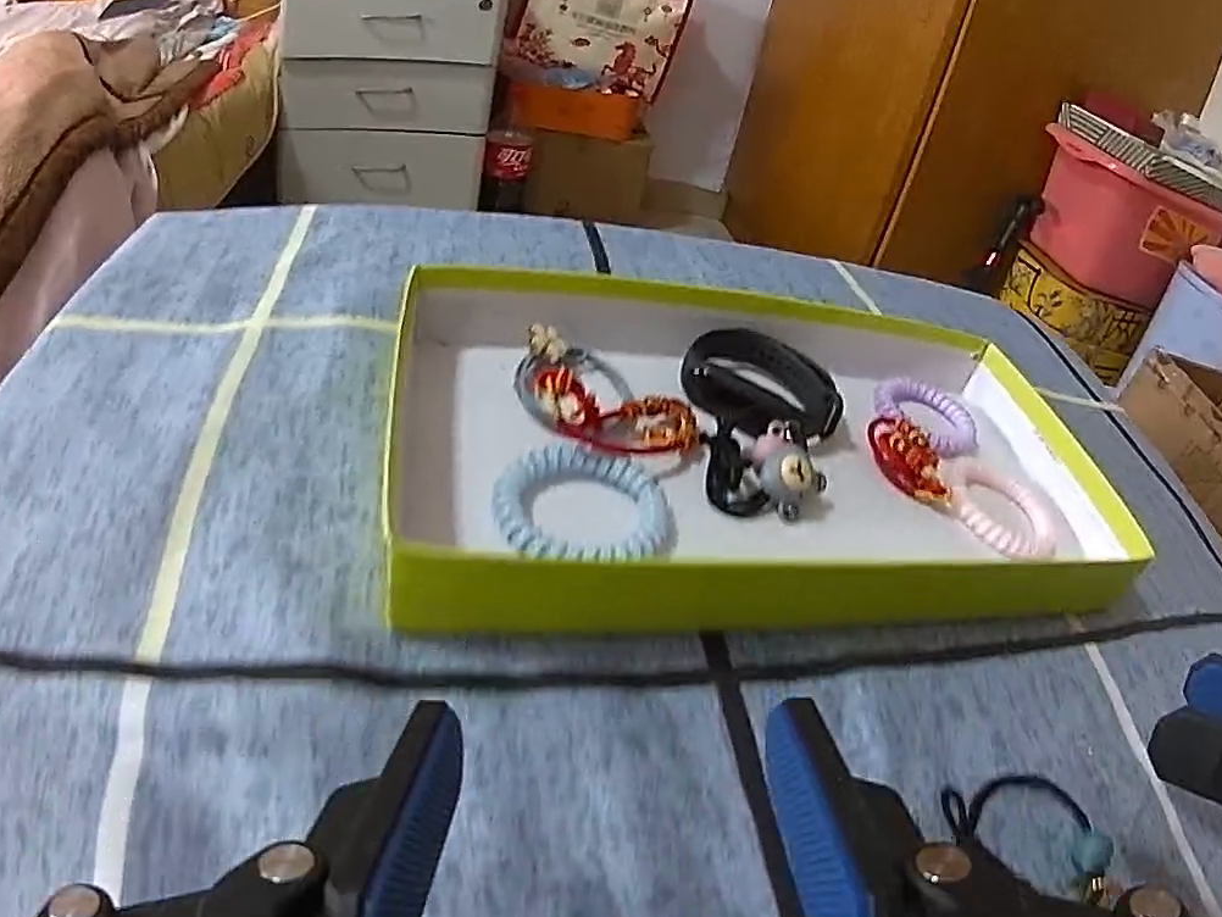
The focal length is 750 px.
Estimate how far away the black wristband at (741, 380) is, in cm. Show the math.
Actual size ~ 6.4 cm
Edges: (682, 368), (842, 403)
Apparent size = sqrt((842 - 682)**2 + (403 - 368)**2) = 164 px
Distance from the camera = focal length * actual size / apparent size = 750 * 6.4 / 164 = 29.3 cm
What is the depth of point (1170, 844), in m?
0.182
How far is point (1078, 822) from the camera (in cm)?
18.5
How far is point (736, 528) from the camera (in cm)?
24.5
